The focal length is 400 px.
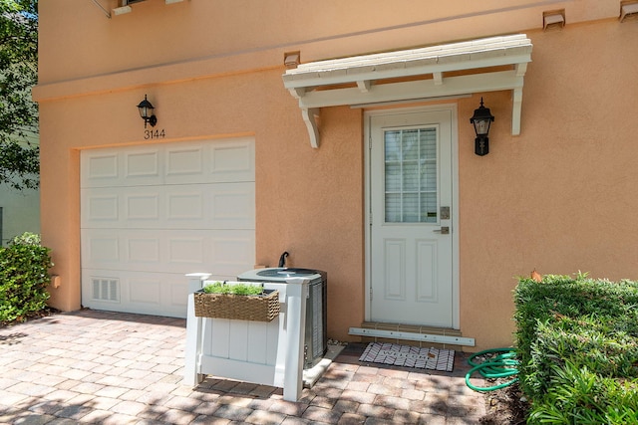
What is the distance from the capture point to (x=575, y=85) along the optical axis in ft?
11.9

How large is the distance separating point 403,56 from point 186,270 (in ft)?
12.0

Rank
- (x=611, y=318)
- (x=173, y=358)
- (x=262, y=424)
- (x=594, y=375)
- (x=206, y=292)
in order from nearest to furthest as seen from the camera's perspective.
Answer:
(x=594, y=375) < (x=611, y=318) < (x=262, y=424) < (x=206, y=292) < (x=173, y=358)

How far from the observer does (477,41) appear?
3.61m

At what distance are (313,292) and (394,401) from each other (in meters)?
1.09

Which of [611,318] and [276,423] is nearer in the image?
[611,318]

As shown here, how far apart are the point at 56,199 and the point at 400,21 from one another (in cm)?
520

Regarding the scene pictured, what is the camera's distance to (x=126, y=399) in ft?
10.1

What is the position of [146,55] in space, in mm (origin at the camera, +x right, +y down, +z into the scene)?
(-2281, -2077, 5277)

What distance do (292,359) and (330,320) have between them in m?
1.34

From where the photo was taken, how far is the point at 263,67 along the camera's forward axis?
4602mm

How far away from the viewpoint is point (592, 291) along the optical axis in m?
2.58

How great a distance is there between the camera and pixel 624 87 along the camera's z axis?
3516 millimetres

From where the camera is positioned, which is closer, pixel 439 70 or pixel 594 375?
pixel 594 375

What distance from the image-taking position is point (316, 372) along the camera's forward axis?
3.41 meters

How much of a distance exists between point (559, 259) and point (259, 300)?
2.75 meters

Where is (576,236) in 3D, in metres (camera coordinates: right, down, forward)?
(2.34, 0.22, 3.63)

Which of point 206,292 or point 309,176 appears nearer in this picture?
point 206,292

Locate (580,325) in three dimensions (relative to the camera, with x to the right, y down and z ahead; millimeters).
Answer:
(1287, 559, 1969)

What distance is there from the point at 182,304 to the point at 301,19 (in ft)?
12.5

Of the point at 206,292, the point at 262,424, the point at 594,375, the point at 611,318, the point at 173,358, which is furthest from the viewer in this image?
the point at 173,358

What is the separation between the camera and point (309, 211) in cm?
445

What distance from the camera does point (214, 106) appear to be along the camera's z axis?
16.0ft
